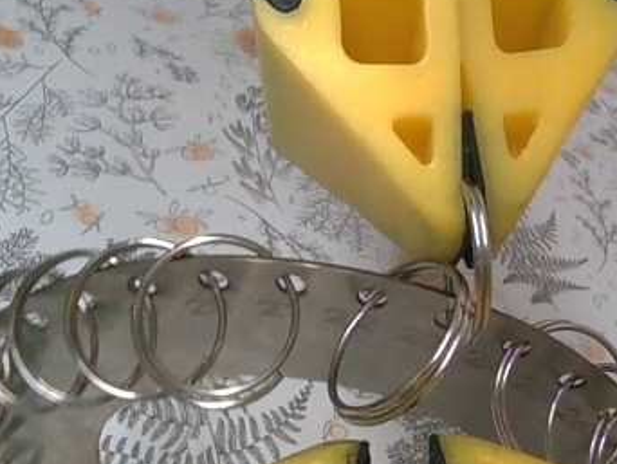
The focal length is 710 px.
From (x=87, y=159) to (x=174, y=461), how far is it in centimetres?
16.6

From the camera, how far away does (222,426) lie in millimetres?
280

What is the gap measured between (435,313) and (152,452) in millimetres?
187

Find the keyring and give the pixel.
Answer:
(289, 333)

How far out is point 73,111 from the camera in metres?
0.388

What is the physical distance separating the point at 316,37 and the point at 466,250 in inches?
1.28

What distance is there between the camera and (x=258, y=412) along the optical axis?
11.38 inches

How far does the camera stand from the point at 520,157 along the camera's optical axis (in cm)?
8.5

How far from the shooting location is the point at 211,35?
0.484m

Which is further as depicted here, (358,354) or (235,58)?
(235,58)

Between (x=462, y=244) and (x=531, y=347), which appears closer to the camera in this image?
(x=462, y=244)

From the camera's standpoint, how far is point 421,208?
0.086 m

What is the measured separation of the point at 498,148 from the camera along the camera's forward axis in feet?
0.280

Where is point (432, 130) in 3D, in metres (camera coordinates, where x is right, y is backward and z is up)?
(0.015, -0.085, 0.012)

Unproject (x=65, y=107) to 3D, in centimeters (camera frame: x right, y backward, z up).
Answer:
(-12.7, -38.7, 6.6)

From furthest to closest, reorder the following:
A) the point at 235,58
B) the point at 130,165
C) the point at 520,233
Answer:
the point at 235,58, the point at 520,233, the point at 130,165

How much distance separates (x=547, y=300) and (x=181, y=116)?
0.233m

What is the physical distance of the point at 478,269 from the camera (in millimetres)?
89
